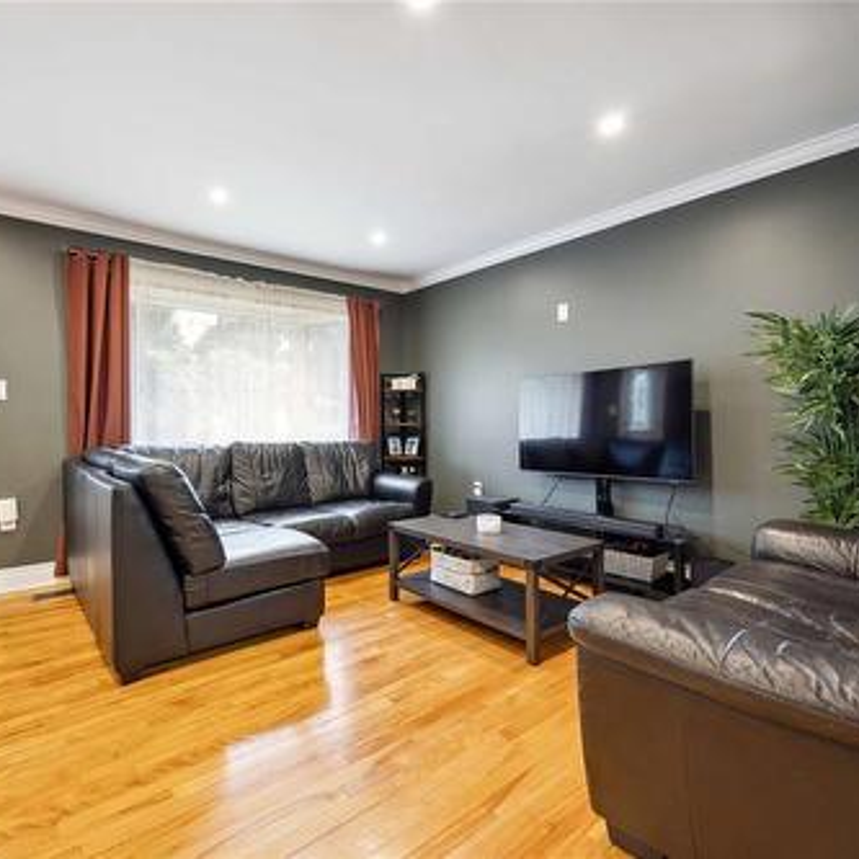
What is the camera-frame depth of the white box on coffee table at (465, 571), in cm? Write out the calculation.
Opposite edges: (429, 564), (501, 584)
Real size across the view ~ 40.6 cm
Size in pixels = sqrt((501 - 429)**2 + (584 - 564)**2) = 75 px
Focal length ~ 510 px
Depth = focal length * real size / size in pixels = 510 * 40.6 / 75 = 276.1 cm
